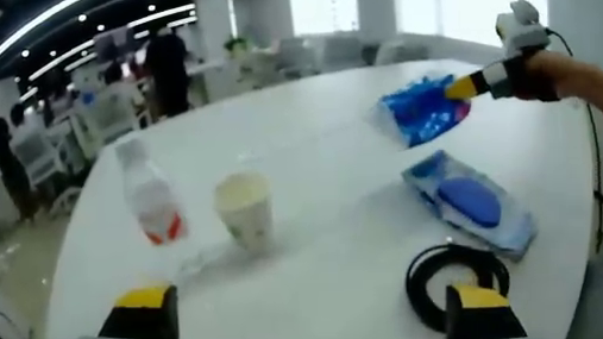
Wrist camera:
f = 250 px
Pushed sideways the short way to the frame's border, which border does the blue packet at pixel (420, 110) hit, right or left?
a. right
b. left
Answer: a
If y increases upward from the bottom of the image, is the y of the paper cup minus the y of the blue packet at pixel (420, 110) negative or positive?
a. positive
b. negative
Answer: b
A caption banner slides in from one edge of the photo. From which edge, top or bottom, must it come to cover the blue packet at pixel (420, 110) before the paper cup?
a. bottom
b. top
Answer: b
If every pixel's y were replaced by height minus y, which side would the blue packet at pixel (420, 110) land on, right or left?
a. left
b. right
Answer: b
